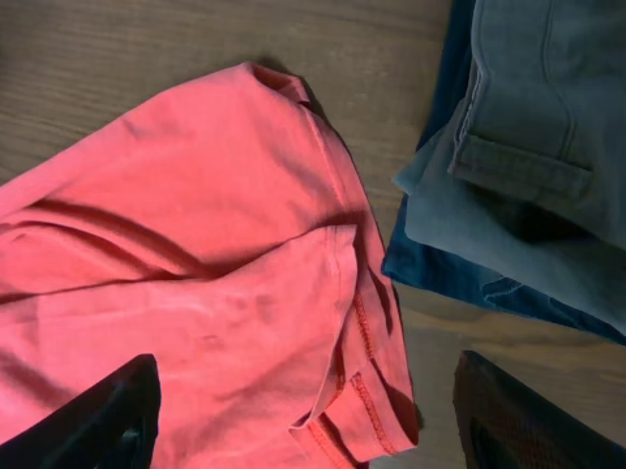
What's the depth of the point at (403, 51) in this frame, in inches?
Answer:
I'd estimate 11.0 in.
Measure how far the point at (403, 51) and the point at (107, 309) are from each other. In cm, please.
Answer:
Somewhere around 27.3 cm.
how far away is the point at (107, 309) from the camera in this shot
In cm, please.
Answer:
Maybe 30.1 cm.
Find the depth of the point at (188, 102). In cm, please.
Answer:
Close to 29.1 cm.
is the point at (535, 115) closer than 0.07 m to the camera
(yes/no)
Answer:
No
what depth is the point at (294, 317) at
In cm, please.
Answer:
Somewhere near 28.4 cm.
